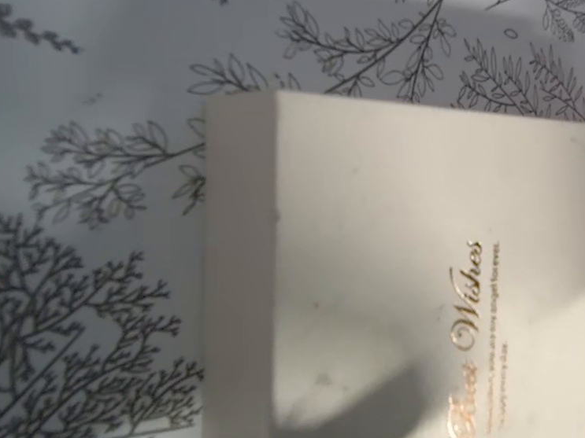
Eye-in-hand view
### At what distance from the camera does point (9, 132) appear? I need it in cm. A rough figure will do. Return JSON.
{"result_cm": 10}

### does the camera sit more than 18 cm from point (138, 432)
Return JSON.
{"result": false}

### Point (52, 114) is how far from the camera? I need it in cm. A rough figure will do. Return JSON.
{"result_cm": 11}

### Estimate depth: point (83, 7). I need it in cm. A rough figure will do. Return JSON.
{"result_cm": 11}

### Along the viewing direction, how far away is point (164, 350)? I need it in cm. A rough figure will do. Return JSON.
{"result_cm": 12}

### need distance point (499, 384) to point (164, 350)
I need it in cm. A rough figure will do. Return JSON.
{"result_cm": 7}

### What's the camera depth reading for point (499, 384)? I need it in cm. A rough figure will do. Return JSON.
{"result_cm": 11}

### How far apart, point to point, are point (52, 114) and point (138, 432)? I need it in cm. A rough figure will do. Return JSON.
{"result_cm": 6}

